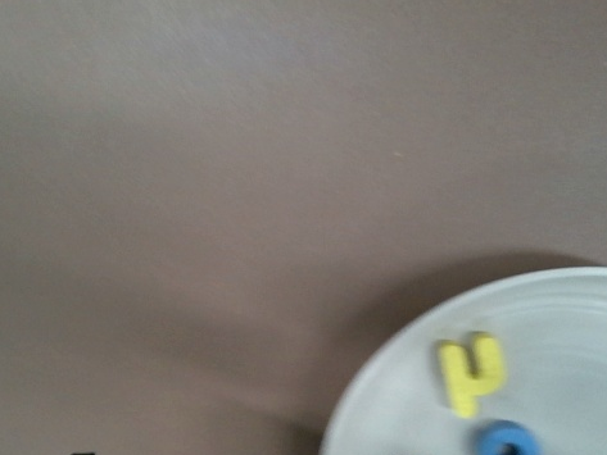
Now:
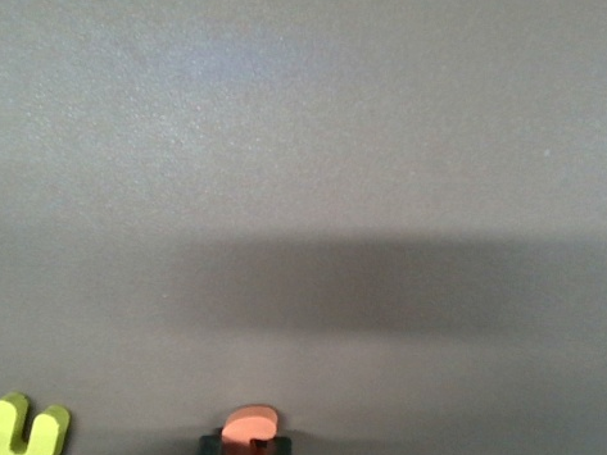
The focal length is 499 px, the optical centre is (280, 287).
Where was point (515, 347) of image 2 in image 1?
[11, 135]
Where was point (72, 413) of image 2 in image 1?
out of view
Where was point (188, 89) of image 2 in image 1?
out of view
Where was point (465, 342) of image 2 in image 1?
out of view
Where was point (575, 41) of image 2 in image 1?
out of view
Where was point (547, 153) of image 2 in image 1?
[42, 2]
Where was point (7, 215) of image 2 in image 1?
out of view
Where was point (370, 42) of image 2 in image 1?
out of view
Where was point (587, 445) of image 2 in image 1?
[49, 219]
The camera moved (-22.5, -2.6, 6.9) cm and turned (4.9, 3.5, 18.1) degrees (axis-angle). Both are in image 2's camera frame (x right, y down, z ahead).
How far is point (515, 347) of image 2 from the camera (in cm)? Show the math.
Same point in image 1: (11, 135)
Lens distortion: small
Corrected for the turn = (11, 135) rotated by (-4.9, -3.5, -18.1) degrees = (-53, 272)
Disparity in x = -53 - 515 = -568 px
Pixels from centre = -53 - 280 = -333 px
Depth = (focal length · move right - pixels from centre · move ahead) / disparity = (499 · (-22.5) - (-333) · 6.9) / (-568) = (-11227.5 - (-2297.7)) / (-568) = -8929.8 / (-568) = 15.7 cm
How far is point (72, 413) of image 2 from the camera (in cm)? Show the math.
Same point in image 1: out of view, so can't triangulate
Depth by eye ≈ 16.5 cm
